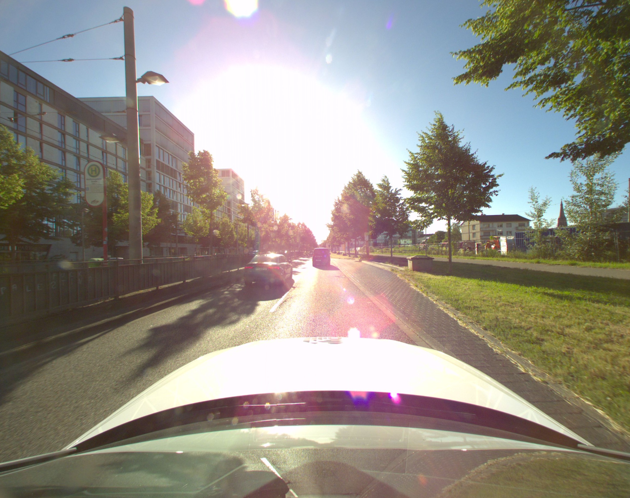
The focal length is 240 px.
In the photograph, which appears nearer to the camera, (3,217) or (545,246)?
(545,246)

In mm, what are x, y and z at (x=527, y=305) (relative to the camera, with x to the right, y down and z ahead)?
(4875, 1335, 5527)

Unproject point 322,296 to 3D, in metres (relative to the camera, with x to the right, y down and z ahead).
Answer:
(0.11, 1.59, 7.73)

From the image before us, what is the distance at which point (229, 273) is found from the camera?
41.0 ft

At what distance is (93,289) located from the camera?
17.3 feet

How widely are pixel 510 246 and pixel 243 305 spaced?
27.0 meters

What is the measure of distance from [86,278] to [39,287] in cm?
85

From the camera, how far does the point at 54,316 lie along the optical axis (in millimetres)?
4286

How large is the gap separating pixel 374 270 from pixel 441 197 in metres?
6.24

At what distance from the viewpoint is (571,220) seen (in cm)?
1574

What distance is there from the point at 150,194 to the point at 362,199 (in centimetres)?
2280

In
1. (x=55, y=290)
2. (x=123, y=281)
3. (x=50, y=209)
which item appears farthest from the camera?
(x=50, y=209)

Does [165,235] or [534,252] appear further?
[165,235]

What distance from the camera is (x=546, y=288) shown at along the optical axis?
764 cm

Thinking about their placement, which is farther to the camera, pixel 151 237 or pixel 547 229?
pixel 151 237

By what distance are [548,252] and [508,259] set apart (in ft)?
8.57

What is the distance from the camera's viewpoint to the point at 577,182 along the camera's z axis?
50.6 feet

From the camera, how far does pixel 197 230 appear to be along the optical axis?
31484 millimetres

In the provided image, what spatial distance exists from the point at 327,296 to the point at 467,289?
174 inches

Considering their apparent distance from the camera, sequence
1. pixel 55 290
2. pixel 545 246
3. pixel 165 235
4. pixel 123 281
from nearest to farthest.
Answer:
1. pixel 55 290
2. pixel 123 281
3. pixel 545 246
4. pixel 165 235

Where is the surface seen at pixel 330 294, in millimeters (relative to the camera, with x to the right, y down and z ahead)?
(376, 1597, 8182)

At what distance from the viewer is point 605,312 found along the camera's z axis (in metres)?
5.00

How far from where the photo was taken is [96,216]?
97.7 feet
